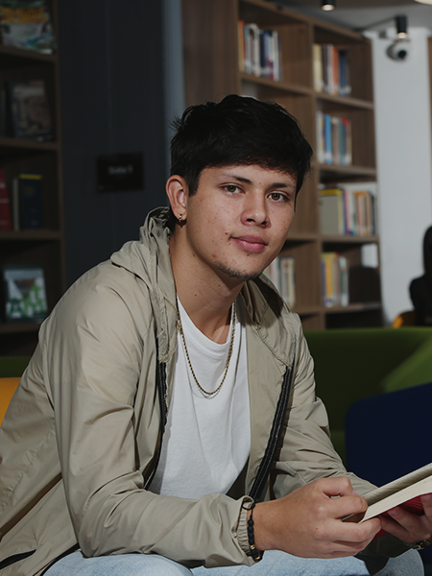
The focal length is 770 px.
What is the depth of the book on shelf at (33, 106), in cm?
367.8
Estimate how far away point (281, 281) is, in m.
4.76
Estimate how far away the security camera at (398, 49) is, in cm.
552.7
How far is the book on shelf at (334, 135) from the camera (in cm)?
512.5
